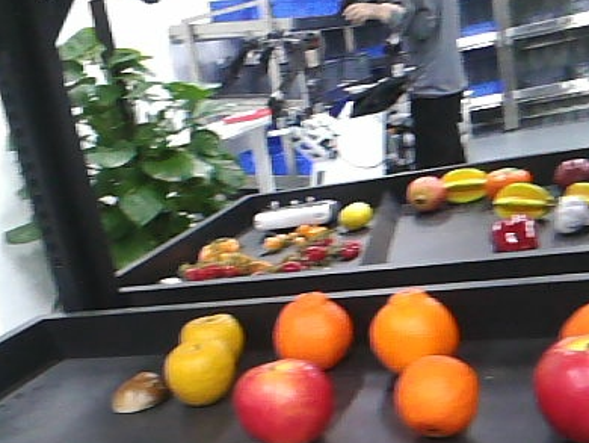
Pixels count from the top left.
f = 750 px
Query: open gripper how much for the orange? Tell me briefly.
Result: In reality, the orange is 7.5 cm wide.
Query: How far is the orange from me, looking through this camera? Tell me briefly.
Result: The range from the camera to the orange is 67.8 cm.
